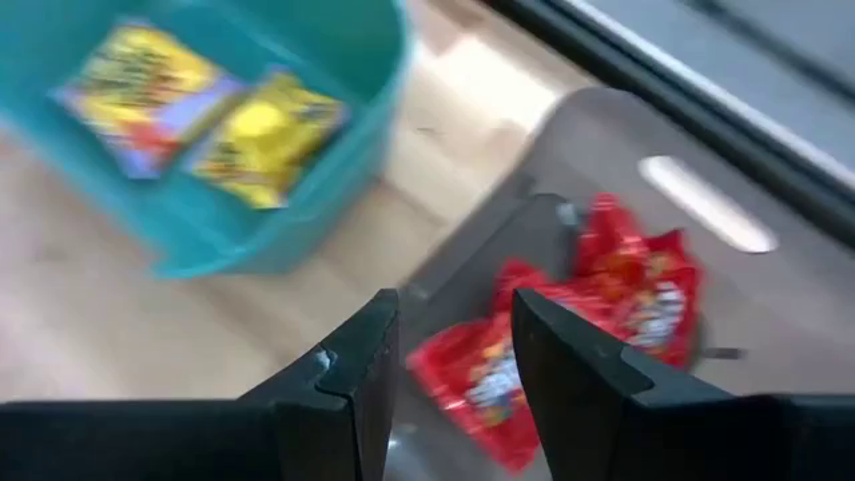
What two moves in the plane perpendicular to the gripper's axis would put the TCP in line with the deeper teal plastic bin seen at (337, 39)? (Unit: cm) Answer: 5.7 centimeters to the left and 7.4 centimeters up
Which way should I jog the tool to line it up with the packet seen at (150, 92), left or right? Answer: left
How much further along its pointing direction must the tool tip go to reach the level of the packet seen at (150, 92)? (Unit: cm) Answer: approx. 15.5 centimeters
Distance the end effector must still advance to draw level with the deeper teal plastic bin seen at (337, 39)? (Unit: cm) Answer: approx. 15.3 centimeters
